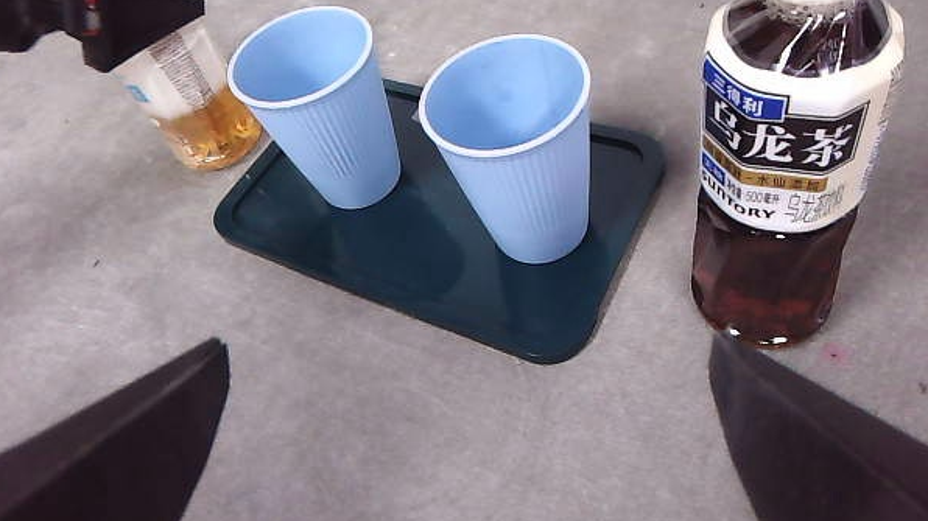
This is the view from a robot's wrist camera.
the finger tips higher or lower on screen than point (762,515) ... higher
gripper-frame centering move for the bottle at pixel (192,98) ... left: 18 centimetres, down: 4 centimetres
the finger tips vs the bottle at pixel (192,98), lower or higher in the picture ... lower
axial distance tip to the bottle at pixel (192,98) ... 35 centimetres
